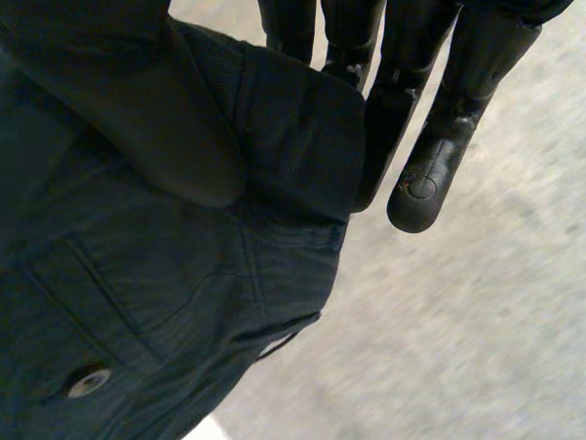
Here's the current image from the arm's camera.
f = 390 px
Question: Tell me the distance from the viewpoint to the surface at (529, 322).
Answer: approximately 0.535 metres

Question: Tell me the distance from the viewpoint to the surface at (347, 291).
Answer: approximately 0.583 metres

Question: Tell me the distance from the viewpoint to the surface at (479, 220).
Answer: approximately 0.562 metres

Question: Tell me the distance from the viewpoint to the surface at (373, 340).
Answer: approximately 0.569 metres

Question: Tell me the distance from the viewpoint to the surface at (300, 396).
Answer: approximately 0.577 metres

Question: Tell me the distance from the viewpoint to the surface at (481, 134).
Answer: approximately 0.575 metres

